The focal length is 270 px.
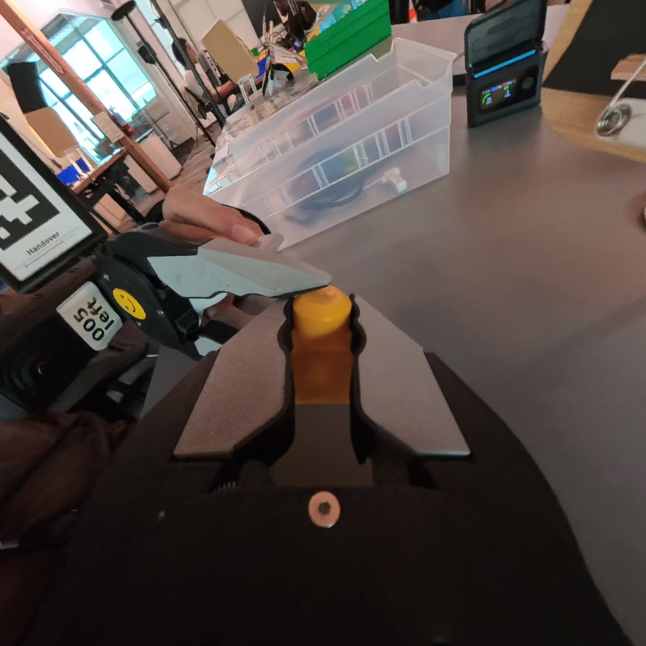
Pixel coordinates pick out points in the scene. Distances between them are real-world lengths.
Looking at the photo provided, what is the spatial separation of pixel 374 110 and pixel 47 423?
1.703 ft

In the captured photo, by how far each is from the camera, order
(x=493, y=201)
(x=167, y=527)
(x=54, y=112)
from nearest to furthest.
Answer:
(x=167, y=527), (x=493, y=201), (x=54, y=112)

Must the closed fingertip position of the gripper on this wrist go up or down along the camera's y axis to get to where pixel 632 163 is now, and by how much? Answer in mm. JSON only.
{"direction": "up", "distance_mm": 111}

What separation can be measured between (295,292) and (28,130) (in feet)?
18.09

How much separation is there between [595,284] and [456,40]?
0.69 metres

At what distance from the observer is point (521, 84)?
0.972ft

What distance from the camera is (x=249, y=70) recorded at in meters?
1.38

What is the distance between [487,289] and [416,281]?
2.17 inches

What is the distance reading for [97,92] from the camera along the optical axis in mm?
4674

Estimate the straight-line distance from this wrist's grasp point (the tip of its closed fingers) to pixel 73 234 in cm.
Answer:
76.9

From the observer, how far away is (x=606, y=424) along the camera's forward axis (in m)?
0.13

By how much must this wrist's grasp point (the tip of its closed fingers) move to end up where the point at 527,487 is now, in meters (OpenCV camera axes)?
(0.043, 0.049, -0.096)

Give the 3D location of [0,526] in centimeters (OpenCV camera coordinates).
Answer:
(-31.9, 20.1, 26.8)

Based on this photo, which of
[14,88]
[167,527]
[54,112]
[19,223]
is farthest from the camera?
[54,112]

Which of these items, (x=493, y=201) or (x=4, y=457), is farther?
(x=4, y=457)

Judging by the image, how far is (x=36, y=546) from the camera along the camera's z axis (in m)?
0.27

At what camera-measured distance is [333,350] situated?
12.3 centimetres

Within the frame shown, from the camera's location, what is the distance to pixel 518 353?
0.17 metres

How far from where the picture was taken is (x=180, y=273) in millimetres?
142

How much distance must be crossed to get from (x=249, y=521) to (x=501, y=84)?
17.47 inches

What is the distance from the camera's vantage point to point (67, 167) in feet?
6.03

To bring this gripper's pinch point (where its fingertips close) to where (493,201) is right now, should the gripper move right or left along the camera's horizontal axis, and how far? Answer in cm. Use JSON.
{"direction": "right", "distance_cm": 16.0}

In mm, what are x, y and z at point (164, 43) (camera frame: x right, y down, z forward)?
(-2754, -4841, 4696)

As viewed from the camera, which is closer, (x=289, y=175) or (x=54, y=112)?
(x=289, y=175)

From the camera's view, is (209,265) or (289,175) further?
(289,175)

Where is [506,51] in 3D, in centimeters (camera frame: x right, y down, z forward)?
(20.9, -31.0, 30.9)

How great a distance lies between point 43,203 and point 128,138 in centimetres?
468.1
